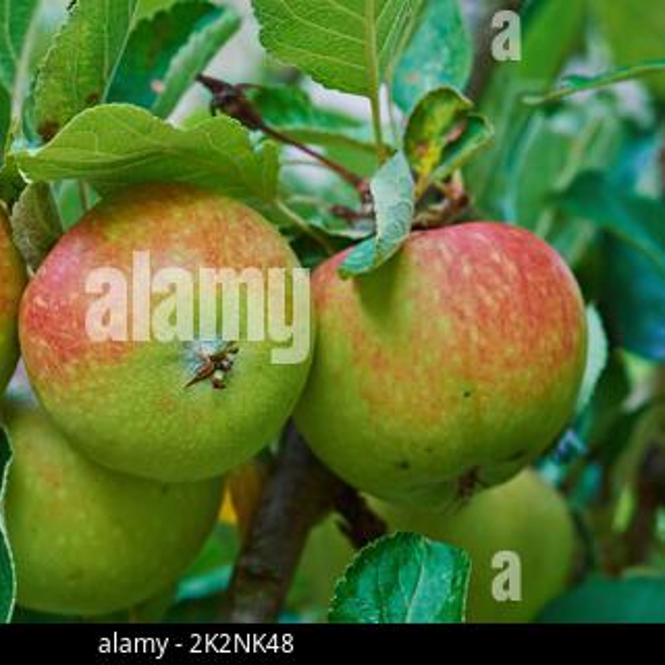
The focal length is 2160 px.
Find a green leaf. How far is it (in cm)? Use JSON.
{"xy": [154, 154], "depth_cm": 52.5}
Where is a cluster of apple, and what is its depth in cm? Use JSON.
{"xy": [150, 412], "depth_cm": 51.2}
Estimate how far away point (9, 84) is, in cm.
60.6
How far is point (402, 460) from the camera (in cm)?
54.3
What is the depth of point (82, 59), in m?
0.54
